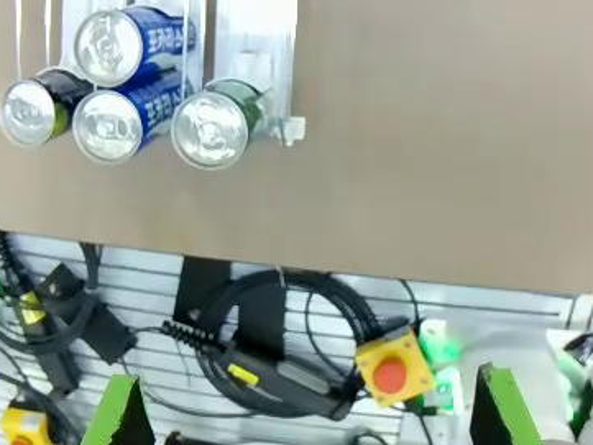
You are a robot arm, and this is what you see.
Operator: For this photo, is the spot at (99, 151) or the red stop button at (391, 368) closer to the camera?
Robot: spot at (99, 151)
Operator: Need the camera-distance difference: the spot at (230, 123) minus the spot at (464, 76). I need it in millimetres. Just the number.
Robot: -106
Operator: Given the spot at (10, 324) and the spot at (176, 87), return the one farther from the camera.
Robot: spot at (10, 324)
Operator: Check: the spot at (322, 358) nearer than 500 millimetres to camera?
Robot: no
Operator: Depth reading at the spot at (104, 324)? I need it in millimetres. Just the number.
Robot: 783
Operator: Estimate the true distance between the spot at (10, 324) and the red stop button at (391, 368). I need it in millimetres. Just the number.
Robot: 538
